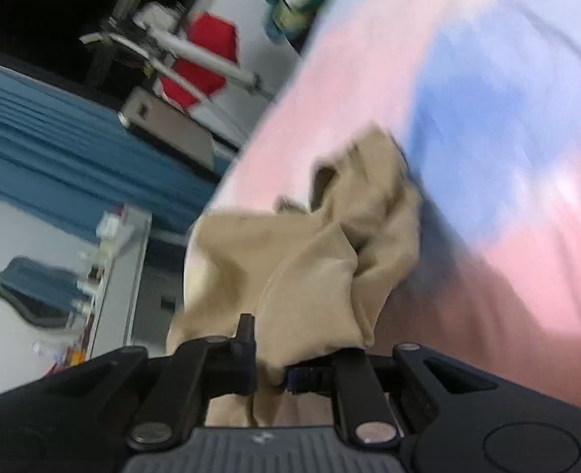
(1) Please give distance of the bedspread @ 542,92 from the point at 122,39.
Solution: roughly 48.3 inches
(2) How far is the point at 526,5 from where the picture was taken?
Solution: 11.3 inches from the camera.
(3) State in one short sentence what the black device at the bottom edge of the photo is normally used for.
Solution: It is used to grip and pick up objects.
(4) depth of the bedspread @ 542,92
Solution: 9.9 inches.
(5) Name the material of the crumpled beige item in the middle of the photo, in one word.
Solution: Fabric
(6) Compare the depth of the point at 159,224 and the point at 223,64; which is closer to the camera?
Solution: The point at 223,64 is nearer.
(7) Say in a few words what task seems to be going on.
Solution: Picking up a beige cloth
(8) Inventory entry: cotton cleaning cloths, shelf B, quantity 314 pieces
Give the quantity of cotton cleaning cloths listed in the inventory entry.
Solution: 314 pieces
